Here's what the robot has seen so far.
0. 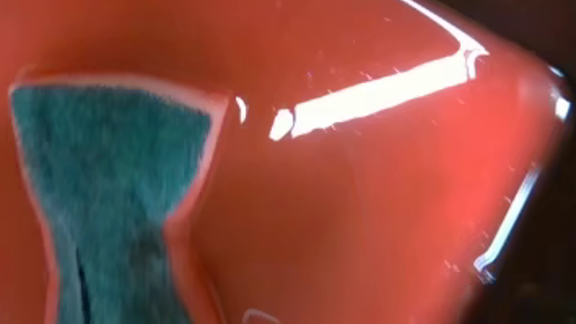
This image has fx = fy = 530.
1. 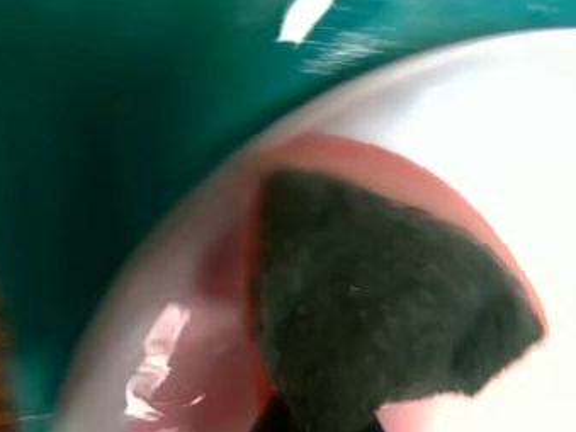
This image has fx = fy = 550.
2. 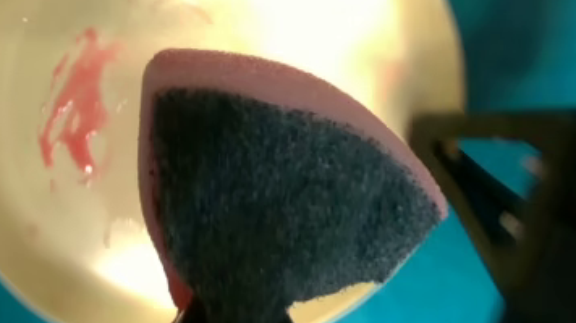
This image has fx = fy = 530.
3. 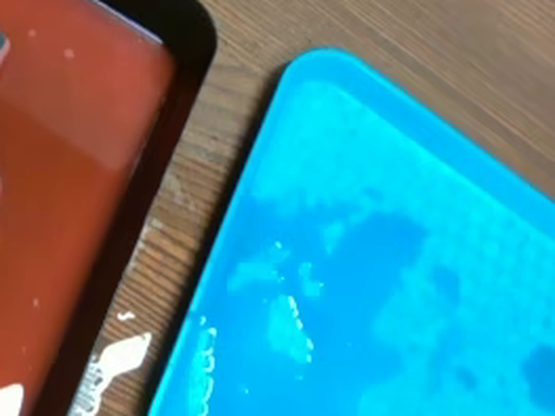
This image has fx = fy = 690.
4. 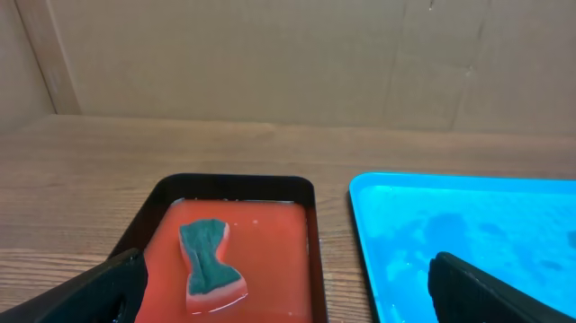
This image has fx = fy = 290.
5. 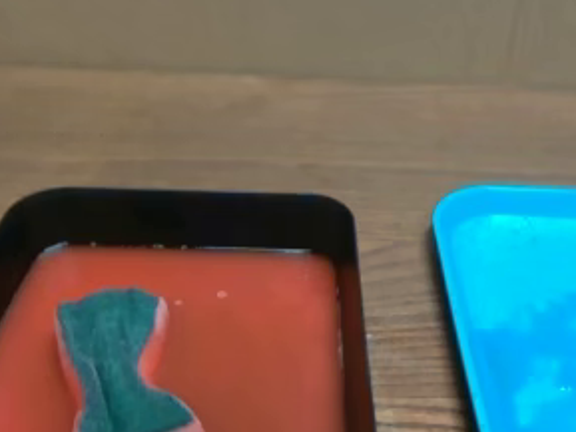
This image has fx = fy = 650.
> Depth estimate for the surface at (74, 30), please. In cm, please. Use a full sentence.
Relative to the camera, the surface at (74, 30) sits at a depth of 60.3 cm.
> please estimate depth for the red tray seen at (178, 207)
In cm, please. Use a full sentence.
The picture puts the red tray seen at (178, 207) at a depth of 36.5 cm.
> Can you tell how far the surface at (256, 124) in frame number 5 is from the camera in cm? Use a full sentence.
The surface at (256, 124) in frame number 5 is at a depth of 52.3 cm.
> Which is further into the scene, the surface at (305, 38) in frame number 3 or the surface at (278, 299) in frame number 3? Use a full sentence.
Of the surface at (305, 38) in frame number 3 and the surface at (278, 299) in frame number 3, the one with the larger depth is the surface at (305, 38) in frame number 3.
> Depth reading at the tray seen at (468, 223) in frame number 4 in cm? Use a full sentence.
The tray seen at (468, 223) in frame number 4 sits 35.3 cm from the camera.
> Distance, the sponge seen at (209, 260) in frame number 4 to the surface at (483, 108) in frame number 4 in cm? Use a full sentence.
In the real scene, the sponge seen at (209, 260) in frame number 4 and the surface at (483, 108) in frame number 4 are separated by 60.0 cm, point to point.
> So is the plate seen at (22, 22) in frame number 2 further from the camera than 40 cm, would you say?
No
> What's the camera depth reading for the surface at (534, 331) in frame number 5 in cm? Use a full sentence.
From the lens, the surface at (534, 331) in frame number 5 is about 33.3 cm away.
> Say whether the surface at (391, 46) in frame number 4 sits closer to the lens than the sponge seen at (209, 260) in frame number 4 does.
No
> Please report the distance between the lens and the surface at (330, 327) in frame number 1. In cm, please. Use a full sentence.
From the lens, the surface at (330, 327) in frame number 1 is about 7.7 cm away.
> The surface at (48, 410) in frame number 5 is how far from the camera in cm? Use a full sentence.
The camera depth at the surface at (48, 410) in frame number 5 is 28.8 cm.
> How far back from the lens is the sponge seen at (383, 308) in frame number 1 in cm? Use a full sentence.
The sponge seen at (383, 308) in frame number 1 sits 7.8 cm from the camera.
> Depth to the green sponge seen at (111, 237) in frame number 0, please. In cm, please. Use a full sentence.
Along the camera's viewing axis, the green sponge seen at (111, 237) in frame number 0 is 12.5 cm out.
